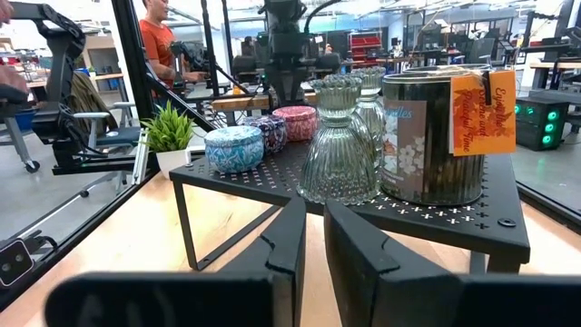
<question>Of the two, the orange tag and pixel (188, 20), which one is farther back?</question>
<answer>pixel (188, 20)</answer>
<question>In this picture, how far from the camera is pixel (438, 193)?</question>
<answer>roughly 0.21 m</answer>
